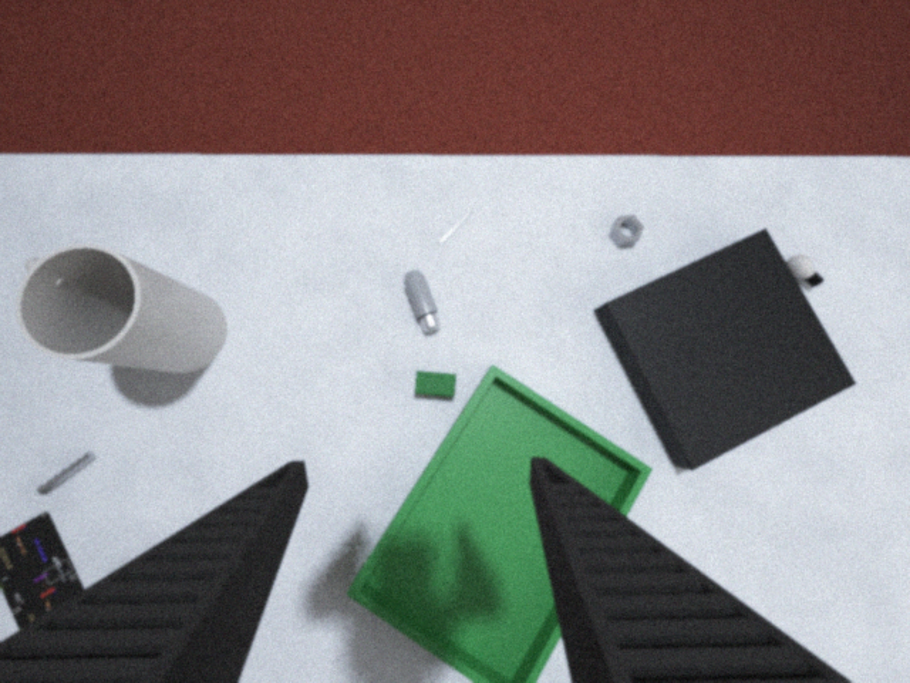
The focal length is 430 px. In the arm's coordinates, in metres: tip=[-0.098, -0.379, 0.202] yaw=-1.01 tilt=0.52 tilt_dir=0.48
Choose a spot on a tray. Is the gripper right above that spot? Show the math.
Tray: at (486, 534)
Where the gripper would land: (428, 427)
Offset right in the image ~ 0.050 m
Offset up in the image ~ -0.090 m
Image right, in the arm's axes = (cos(yaw), sin(yaw)) = (cos(-1.01), sin(-1.01)) = (0.532, -0.847)
Image up, in the arm's axes = (-sin(yaw), cos(yaw)) = (0.847, 0.532)
Move = offset right * image right + offset up * image up = 0.050 * (0.532, -0.847) + (-0.090) * (0.847, 0.532) = (-0.050, -0.090) m
Target = tip + move = (-0.098, -0.379) + (-0.050, -0.090) = (-0.148, -0.469) m
Distance to move = sqrt((-0.050)**2 + (-0.090)**2) = 0.103 m
Lined up (within 0.02 m)? 0.103 >= 0.02, so no
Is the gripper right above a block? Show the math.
Block: at (435, 383)
Where the gripper would land: (428, 427)
Offset right in the image ~ 0.007 m
Offset up in the image ~ 0.037 m
Image right, in the arm's axes = (cos(yaw), sin(yaw)) = (cos(-1.01), sin(-1.01)) = (0.532, -0.847)
Image up, in the arm's axes = (-sin(yaw), cos(yaw)) = (0.847, 0.532)
Move = offset right * image right + offset up * image up = 0.007 * (0.532, -0.847) + 0.037 * (0.847, 0.532) = (0.035, 0.014) m
Target = tip + move = (-0.098, -0.379) + (0.035, 0.014) = (-0.063, -0.365) m
Distance to move = sqrt(0.035**2 + 0.014**2) = 0.038 m
Lined up (within 0.02 m)? 0.038 >= 0.02, so no
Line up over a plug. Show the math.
Plug: at (421, 300)
Where the gripper would land: (428, 427)
Offset right in the image ~ -0.005 m
Offset up in the image ~ 0.108 m
Image right, in the arm's axes = (cos(yaw), sin(yaw)) = (cos(-1.01), sin(-1.01)) = (0.532, -0.847)
Image up, in the arm's axes = (-sin(yaw), cos(yaw)) = (0.847, 0.532)
Move = offset right * image right + offset up * image up = -0.005 * (0.532, -0.847) + 0.108 * (0.847, 0.532) = (0.089, 0.062) m
Target = tip + move = (-0.098, -0.379) + (0.089, 0.062) = (-0.009, -0.317) m
Distance to move = sqrt(0.089**2 + 0.062**2) = 0.108 m
Already lined up (within 0.02 m)? 0.108 >= 0.02, so no
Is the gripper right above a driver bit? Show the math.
Driver bit: at (455, 226)
Where the gripper would land: (428, 427)
Offset right in the image ~ 0.026 m
Offset up in the image ~ 0.183 m
Image right, in the arm's axes = (cos(yaw), sin(yaw)) = (cos(-1.01), sin(-1.01)) = (0.532, -0.847)
Image up, in the arm's axes = (-sin(yaw), cos(yaw)) = (0.847, 0.532)
Move = offset right * image right + offset up * image up = 0.026 * (0.532, -0.847) + 0.183 * (0.847, 0.532) = (0.169, 0.075) m
Target = tip + move = (-0.098, -0.379) + (0.169, 0.075) = (0.071, -0.304) m
Distance to move = sqrt(0.169**2 + 0.075**2) = 0.185 m
Lined up (within 0.02 m)? 0.185 >= 0.02, so no
